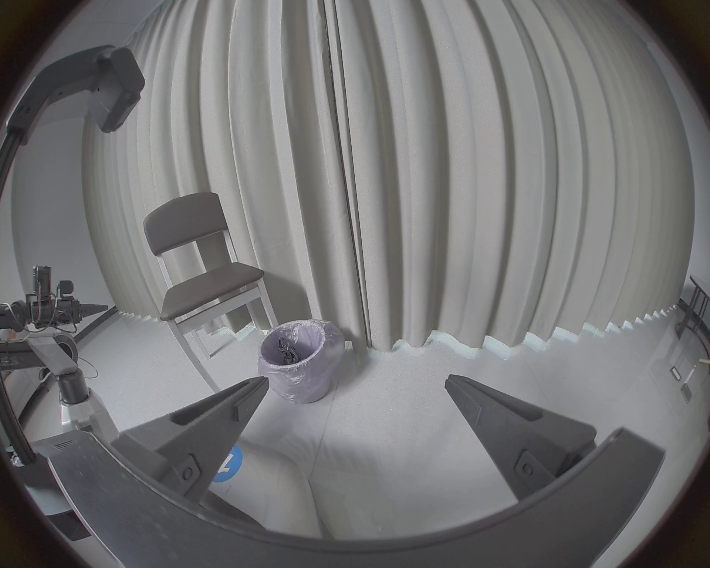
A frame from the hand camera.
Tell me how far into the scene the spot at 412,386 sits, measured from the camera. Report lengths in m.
~0.643 metres

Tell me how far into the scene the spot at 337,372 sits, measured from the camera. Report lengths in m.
~0.753 metres

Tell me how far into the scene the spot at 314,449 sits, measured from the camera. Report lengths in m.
~0.465 metres

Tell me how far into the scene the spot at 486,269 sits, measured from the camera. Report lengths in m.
~0.571 metres

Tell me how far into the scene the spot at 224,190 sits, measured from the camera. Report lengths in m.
~0.686 metres

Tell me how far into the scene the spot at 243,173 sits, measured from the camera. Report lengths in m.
~0.571 metres

